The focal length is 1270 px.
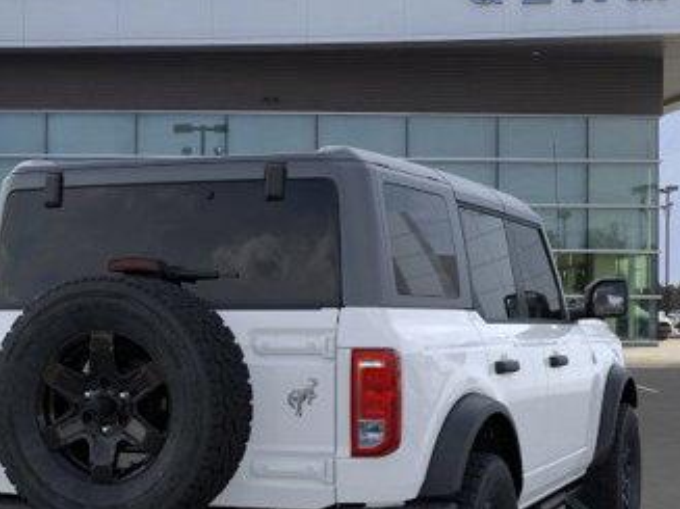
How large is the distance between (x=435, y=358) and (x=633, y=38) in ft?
86.0

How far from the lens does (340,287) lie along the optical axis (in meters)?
4.09

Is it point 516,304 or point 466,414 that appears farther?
point 516,304

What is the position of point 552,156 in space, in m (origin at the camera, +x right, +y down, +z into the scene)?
(5.15, -2.37, 31.13)

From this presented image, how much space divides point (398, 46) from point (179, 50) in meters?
5.26

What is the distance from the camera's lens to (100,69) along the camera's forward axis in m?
31.3

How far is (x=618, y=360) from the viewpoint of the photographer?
7009 mm

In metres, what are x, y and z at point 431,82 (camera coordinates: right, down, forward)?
(2.23, -4.20, 31.25)

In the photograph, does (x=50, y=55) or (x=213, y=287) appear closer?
(x=213, y=287)

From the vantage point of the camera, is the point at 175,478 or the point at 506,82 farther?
the point at 506,82

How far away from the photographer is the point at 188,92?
1232 inches

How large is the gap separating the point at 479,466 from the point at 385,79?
27321mm

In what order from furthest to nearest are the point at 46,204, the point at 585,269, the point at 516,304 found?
1. the point at 585,269
2. the point at 516,304
3. the point at 46,204

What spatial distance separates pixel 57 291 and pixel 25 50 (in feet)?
91.3

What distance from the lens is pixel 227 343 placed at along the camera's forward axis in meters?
3.94

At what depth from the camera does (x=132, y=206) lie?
4487 mm

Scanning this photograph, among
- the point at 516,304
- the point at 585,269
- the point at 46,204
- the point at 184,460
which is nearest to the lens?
the point at 184,460

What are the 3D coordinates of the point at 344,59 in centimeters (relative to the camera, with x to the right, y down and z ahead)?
(9, -476, 3120)

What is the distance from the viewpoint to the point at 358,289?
4.07 meters

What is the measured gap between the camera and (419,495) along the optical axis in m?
4.06

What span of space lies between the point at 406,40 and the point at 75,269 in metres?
25.5

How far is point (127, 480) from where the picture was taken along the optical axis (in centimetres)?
385

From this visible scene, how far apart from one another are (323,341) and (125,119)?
2804 centimetres
